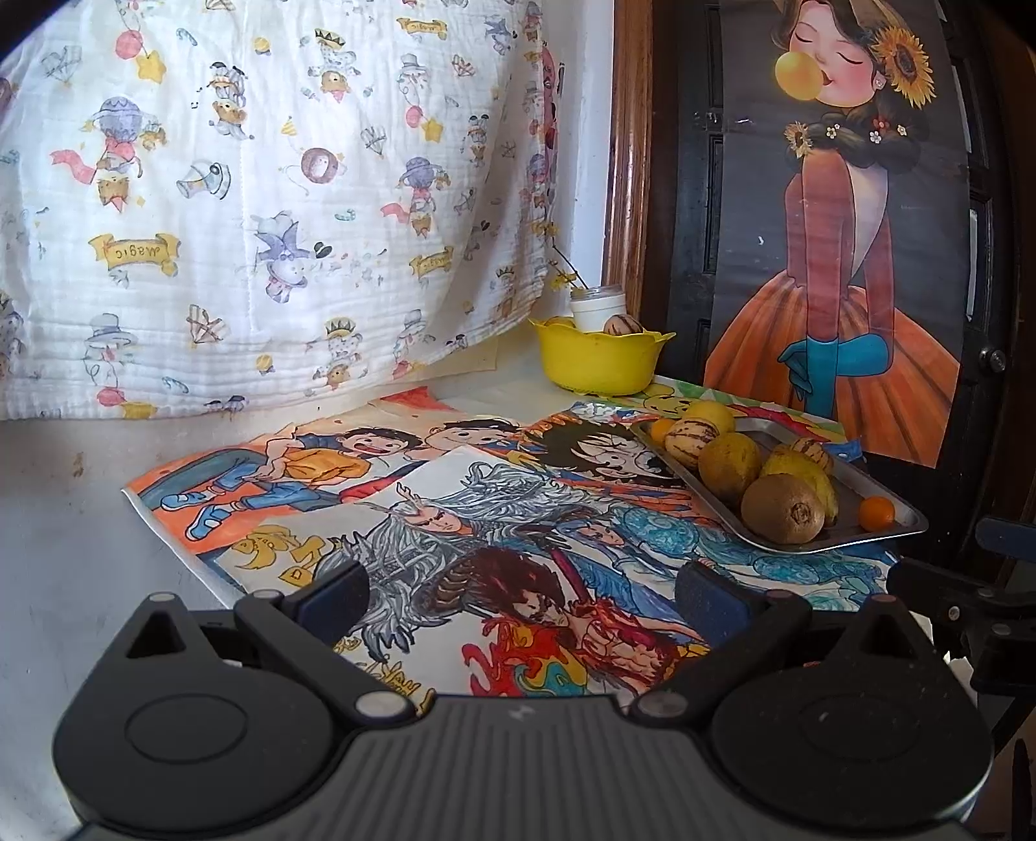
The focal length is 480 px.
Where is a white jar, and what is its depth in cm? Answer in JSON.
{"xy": [595, 305], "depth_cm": 66.1}
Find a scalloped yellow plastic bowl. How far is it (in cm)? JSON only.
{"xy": [588, 363], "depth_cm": 66.3}
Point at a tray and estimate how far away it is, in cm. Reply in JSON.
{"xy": [850, 483], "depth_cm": 39.6}
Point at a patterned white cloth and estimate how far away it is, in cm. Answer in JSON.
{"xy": [253, 202], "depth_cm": 29.6}
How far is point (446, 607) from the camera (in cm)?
20.7
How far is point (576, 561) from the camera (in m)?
0.259
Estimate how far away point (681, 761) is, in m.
0.048
